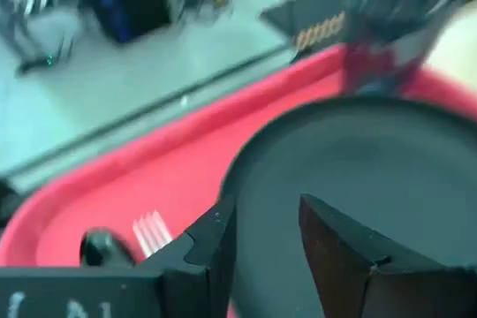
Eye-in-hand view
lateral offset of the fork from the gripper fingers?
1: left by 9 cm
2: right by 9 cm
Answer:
1
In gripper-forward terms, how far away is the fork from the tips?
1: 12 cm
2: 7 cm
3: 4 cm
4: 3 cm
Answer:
1
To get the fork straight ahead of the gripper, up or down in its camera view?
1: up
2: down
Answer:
2
